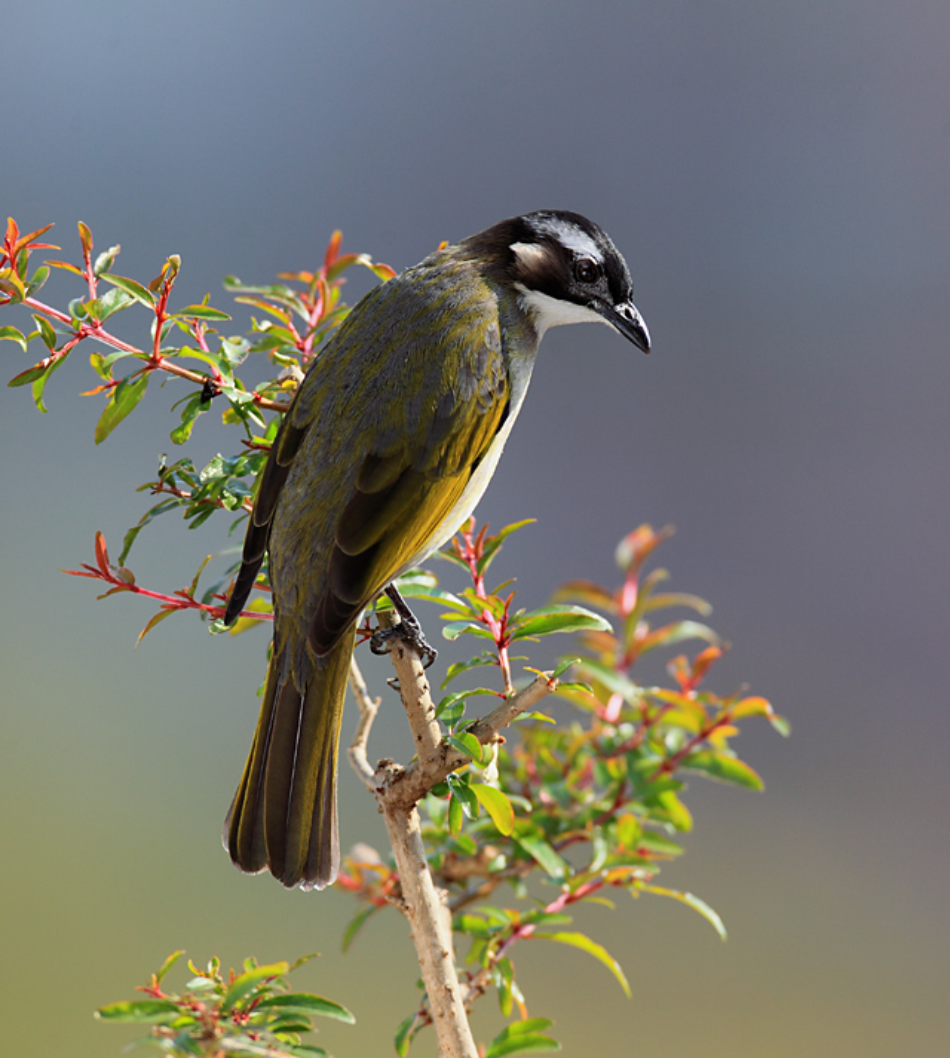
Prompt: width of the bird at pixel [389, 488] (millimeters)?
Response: Best guess: 53 mm.

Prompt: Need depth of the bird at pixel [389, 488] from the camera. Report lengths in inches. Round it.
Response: 15 in from the camera.

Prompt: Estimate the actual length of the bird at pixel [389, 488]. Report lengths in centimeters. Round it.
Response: Approximately 18 cm.

